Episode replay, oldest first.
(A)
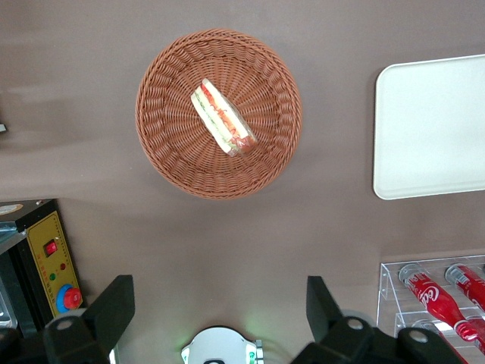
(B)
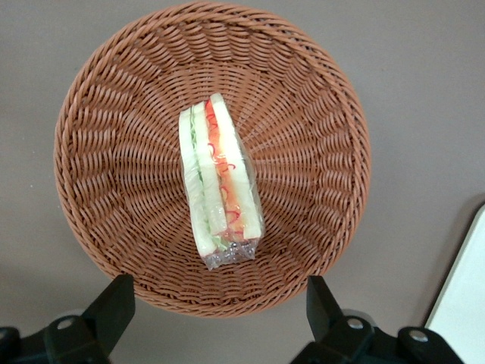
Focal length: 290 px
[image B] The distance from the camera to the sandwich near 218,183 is 22.4 cm.
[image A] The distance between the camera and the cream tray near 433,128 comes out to 57.6 cm.
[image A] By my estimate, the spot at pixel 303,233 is 64.4 cm from the camera.
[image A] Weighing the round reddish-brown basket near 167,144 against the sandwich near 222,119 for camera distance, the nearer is the sandwich.
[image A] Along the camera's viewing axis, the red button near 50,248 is 58.6 cm out.
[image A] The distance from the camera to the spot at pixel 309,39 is 52.7 cm.
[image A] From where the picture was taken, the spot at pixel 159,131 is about 55.4 cm away.
